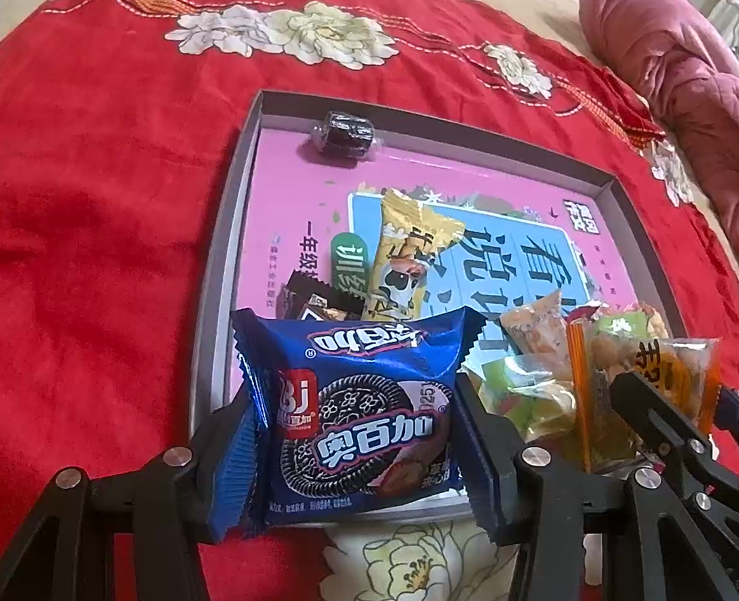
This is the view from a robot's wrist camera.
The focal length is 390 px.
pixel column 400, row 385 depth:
103 mm
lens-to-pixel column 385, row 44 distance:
307 mm
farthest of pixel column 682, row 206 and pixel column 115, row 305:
pixel column 682, row 206
